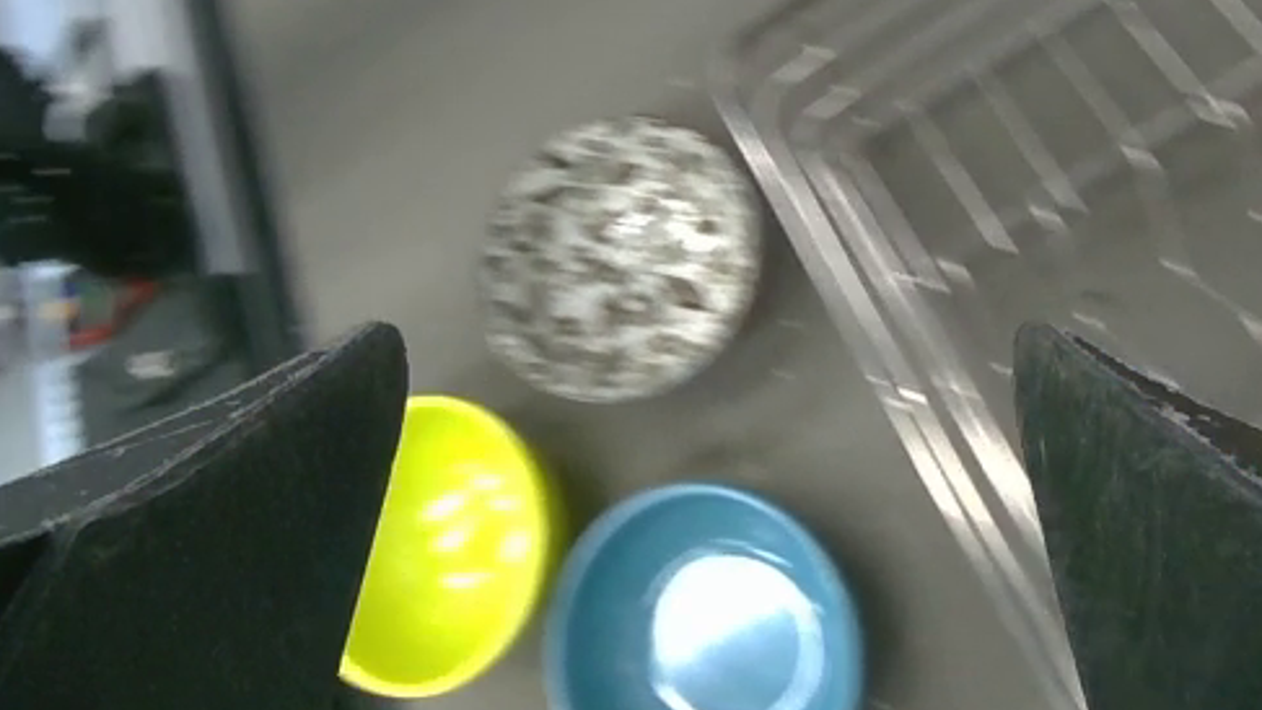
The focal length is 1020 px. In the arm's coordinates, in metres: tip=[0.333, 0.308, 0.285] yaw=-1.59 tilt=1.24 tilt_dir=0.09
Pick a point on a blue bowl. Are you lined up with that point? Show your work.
Blue bowl: pixel (700, 654)
Spot straight below the gripper: (927, 487)
Gap right in the picture ≈ -0.091 m
Gap up in the picture ≈ -0.061 m
Picture right, in the arm's axes = (cos(yaw), sin(yaw)) = (cos(-1.59), sin(-1.59)) = (-0.019, -1.000)
Picture up, in the arm's axes = (-sin(yaw), cos(yaw)) = (1.000, -0.019)
Move = gap right × picture right + gap up × picture up = -0.091 × (-0.019, -1.000) + (-0.061) × (1.000, -0.019) = (-0.059, 0.092) m
Goal = tip + move = (0.333, 0.308) + (-0.059, 0.092) = (0.274, 0.400) m
Length of the move = √((-0.059)² + 0.092²) = 0.109 m
Lined up (within 0.02 m)? 0.109 ≥ 0.02, so no
